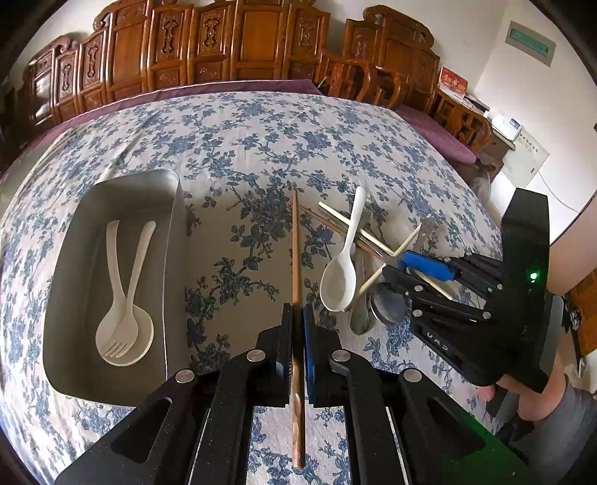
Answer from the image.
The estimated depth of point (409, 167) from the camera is 0.380 m.
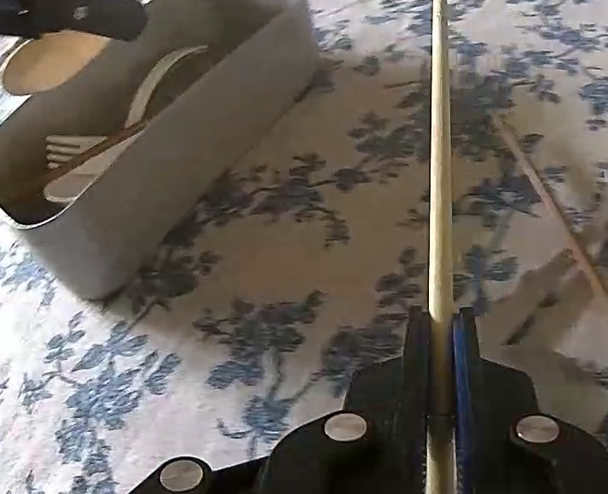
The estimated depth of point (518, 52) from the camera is 0.284 m.
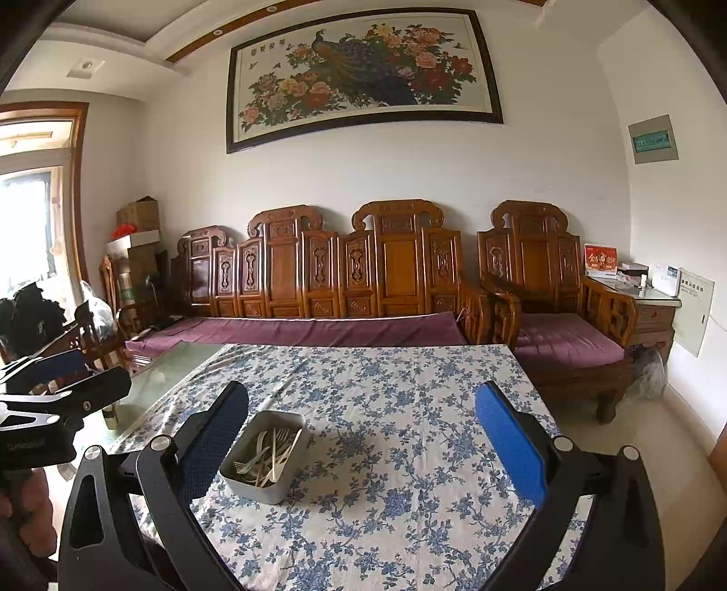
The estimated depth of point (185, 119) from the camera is 1.562 m.
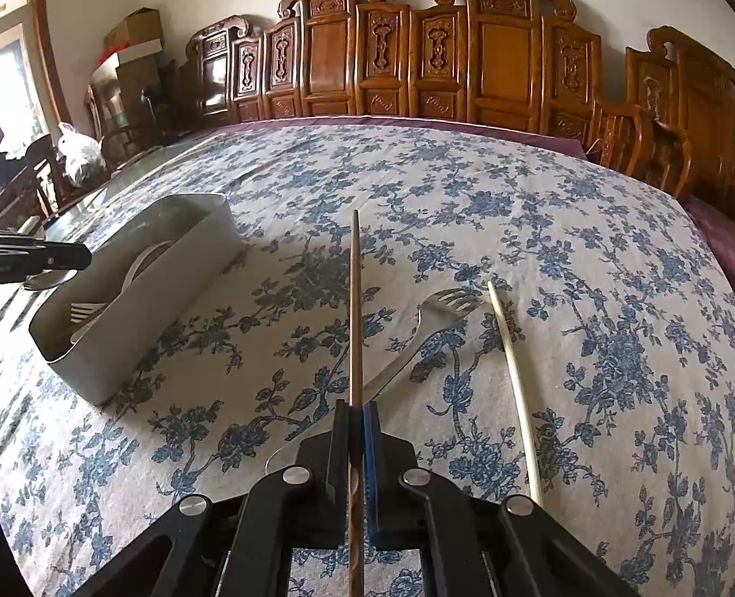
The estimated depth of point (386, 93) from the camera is 1.121 m.
